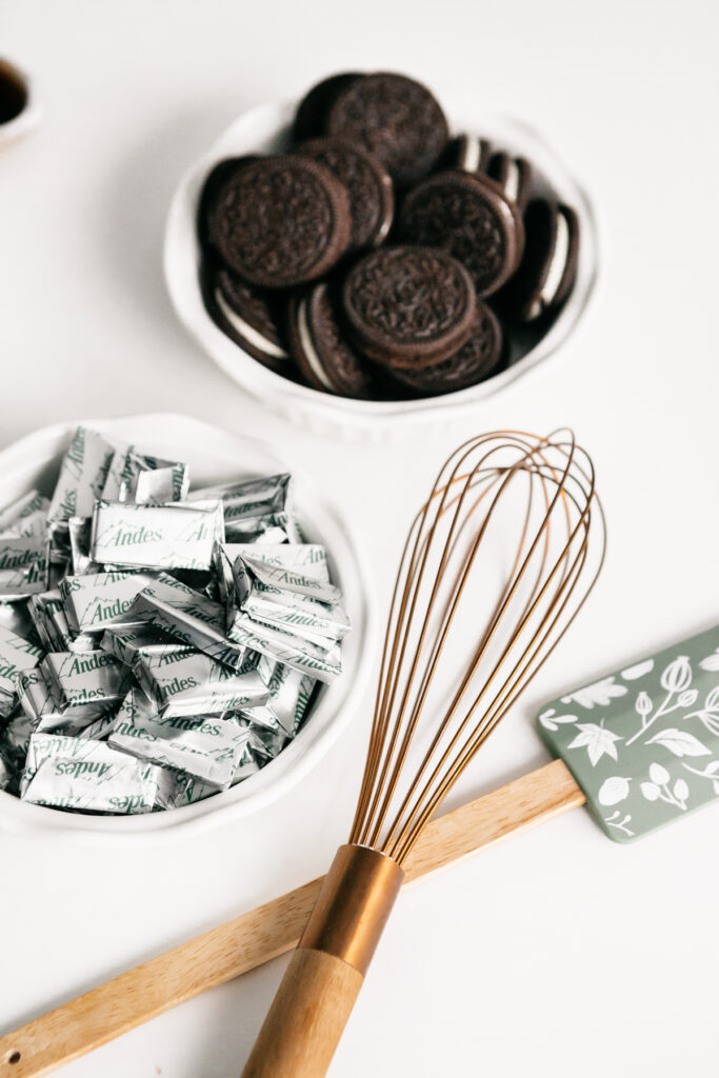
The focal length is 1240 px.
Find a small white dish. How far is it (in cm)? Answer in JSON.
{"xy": [345, 408], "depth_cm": 38.8}
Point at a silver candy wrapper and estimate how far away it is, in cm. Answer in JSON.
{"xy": [88, 776], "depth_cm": 32.5}
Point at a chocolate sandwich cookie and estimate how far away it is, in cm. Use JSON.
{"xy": [280, 221], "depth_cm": 40.1}
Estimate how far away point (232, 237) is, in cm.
40.1
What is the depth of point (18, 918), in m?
0.35
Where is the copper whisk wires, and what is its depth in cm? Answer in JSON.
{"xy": [493, 627], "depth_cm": 37.7}
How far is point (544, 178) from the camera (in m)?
0.43
